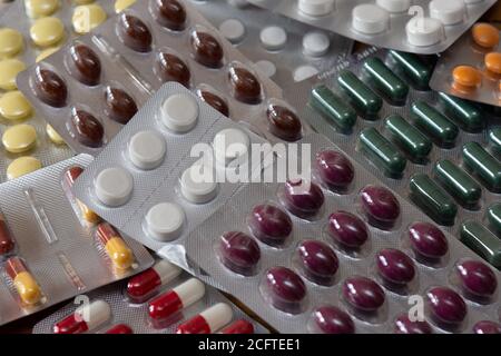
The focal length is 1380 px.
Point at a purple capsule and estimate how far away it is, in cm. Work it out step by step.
Position in the image: (317, 261)
Edges: (304, 241), (331, 283)
Size in pixels = sqrt((331 - 304)**2 + (283 - 241)**2) = 50 px
Real size ~ 1.4 cm
Distance = focal length * real size / size in pixels = 1380 * 1.4 / 50 = 38.6 cm
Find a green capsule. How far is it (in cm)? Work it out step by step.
Position in the image: (432, 199)
Edges: (411, 177), (453, 224)
Size in pixels = sqrt((453 - 411)**2 + (224 - 177)**2) = 63 px
Real size ~ 1.9 cm
Distance = focal length * real size / size in pixels = 1380 * 1.9 / 63 = 41.6 cm
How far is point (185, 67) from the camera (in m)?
0.453
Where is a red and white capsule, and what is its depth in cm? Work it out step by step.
Position in the image: (208, 320)
Edges: (177, 333), (232, 310)
Size in pixels = sqrt((232 - 177)**2 + (333 - 310)**2) = 60 px
Real size ~ 1.7 cm
Distance = focal length * real size / size in pixels = 1380 * 1.7 / 60 = 39.1 cm
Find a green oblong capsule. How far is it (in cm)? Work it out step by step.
Position in the image: (382, 152)
Edges: (362, 130), (402, 174)
Size in pixels = sqrt((402 - 362)**2 + (174 - 130)**2) = 59 px
Real size ~ 1.9 cm
Distance = focal length * real size / size in pixels = 1380 * 1.9 / 59 = 44.4 cm
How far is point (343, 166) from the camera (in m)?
0.422
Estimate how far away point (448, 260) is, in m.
0.411
